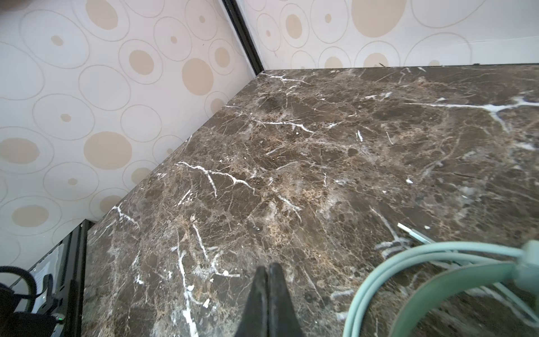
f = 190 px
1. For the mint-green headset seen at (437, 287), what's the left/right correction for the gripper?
0.122 metres right
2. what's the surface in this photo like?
it's a dark brown marble-look tabletop with white veins running through it.
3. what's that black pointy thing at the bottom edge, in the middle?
probably the tip of the gripper
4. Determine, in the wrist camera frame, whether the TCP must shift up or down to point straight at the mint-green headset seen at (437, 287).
down
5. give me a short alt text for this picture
pale green curved item on a brown marbled table
